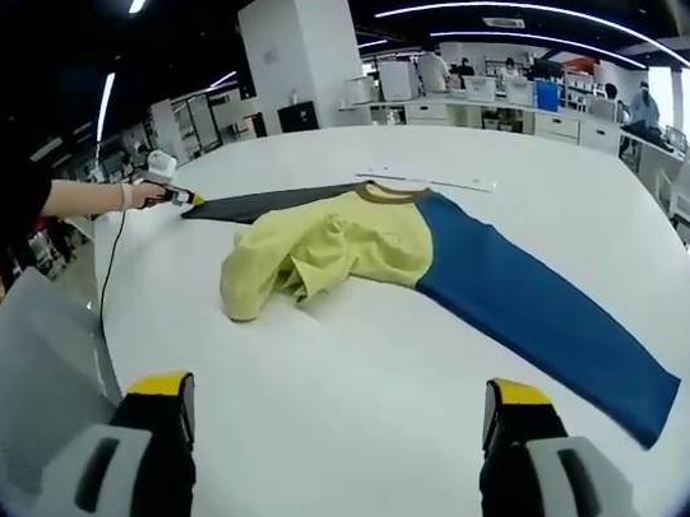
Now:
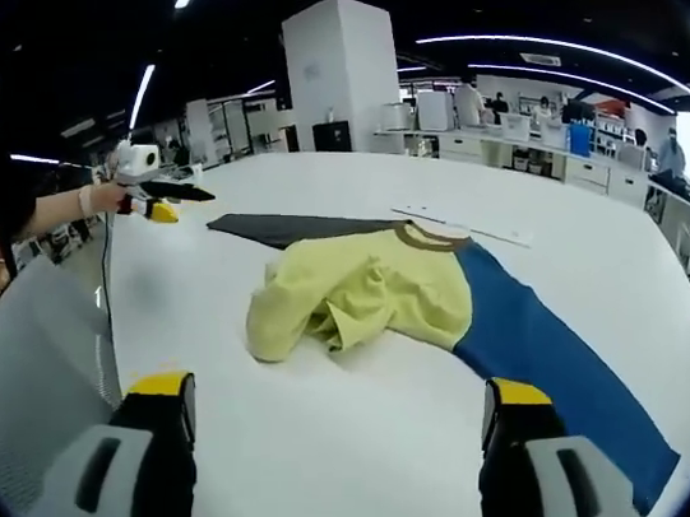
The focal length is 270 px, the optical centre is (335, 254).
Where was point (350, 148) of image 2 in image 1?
[316, 126]
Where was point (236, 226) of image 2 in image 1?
[209, 211]
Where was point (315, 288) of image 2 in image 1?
[278, 245]
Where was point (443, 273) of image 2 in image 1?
[403, 222]
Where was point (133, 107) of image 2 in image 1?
[98, 118]
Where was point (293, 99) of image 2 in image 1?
[256, 87]
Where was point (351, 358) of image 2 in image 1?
[317, 305]
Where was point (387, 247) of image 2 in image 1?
[348, 206]
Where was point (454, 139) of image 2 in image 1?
[420, 106]
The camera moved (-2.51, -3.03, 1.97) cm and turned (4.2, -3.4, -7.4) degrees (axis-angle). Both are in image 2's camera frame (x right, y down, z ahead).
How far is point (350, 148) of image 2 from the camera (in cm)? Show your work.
In image 1: (316, 126)
Lens distortion: too large to triangulate
Depth by eye ≈ 278.1 cm
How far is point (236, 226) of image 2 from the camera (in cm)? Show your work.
In image 1: (209, 211)
Lens distortion: too large to triangulate
Depth by eye ≈ 60.3 cm
